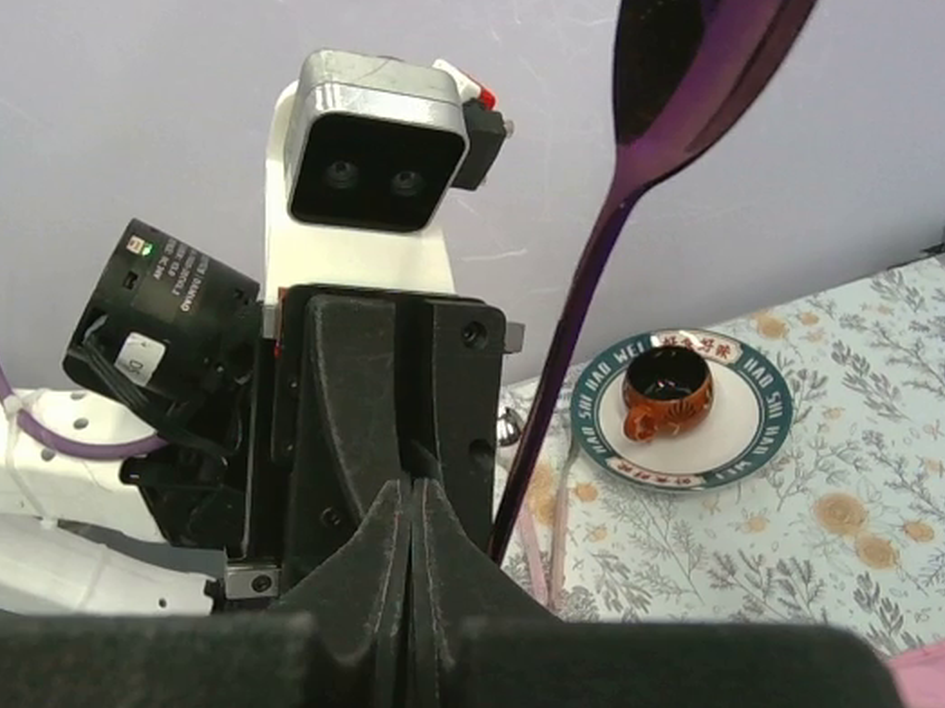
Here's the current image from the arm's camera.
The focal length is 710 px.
The range from the camera to the spoon at [705, 33] is 88 millimetres.
The breadth of the plate at [741, 434] is about 198 millimetres.
The vector from the spoon at [705, 33] to the plate at [741, 434] has a length of 622 millimetres.
